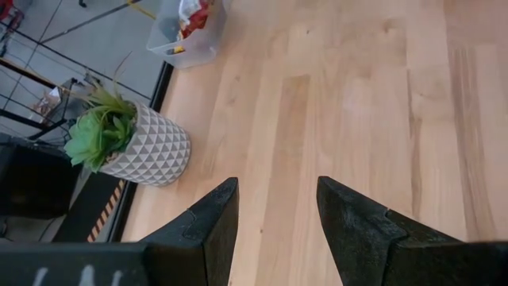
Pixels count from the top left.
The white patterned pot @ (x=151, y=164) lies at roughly 0.420 m from the camera.
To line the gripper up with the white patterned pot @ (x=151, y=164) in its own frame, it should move 0.183 m left and 0.116 m down.
